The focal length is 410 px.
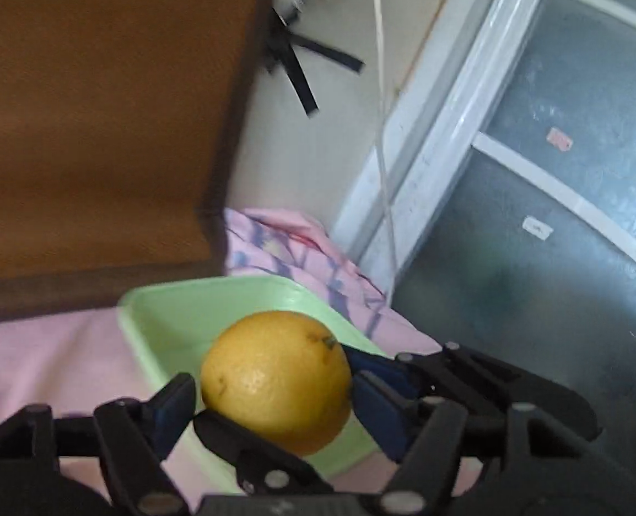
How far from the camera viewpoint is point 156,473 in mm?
64

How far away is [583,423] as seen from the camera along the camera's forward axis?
0.423 feet

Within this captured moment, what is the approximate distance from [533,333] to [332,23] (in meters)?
0.466

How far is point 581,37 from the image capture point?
409mm

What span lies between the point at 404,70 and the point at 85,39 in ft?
1.462

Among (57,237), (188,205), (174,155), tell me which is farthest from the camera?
(188,205)

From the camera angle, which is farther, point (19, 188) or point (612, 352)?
point (612, 352)

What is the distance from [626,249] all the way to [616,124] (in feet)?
0.512

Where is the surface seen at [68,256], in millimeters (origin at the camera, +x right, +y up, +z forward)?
(-219, 4, 315)

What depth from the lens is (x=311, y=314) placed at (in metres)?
0.349

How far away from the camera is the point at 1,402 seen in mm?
179

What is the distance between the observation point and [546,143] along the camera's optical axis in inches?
18.18

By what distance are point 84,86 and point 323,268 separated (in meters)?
0.362

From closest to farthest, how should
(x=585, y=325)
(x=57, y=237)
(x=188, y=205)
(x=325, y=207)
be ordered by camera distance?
(x=57, y=237)
(x=188, y=205)
(x=585, y=325)
(x=325, y=207)

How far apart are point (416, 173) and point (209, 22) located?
37.6 cm

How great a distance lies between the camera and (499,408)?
0.478 ft

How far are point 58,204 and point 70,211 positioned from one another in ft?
0.048

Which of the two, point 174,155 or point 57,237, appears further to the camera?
point 174,155

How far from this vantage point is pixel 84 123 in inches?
11.23

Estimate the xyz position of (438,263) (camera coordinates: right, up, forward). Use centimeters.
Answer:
(17.7, -0.7, 58.5)

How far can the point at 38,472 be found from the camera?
0.053 m

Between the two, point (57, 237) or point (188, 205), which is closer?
point (57, 237)

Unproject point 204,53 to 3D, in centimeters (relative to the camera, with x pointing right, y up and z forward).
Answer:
(-9.6, 18.4, 32.3)
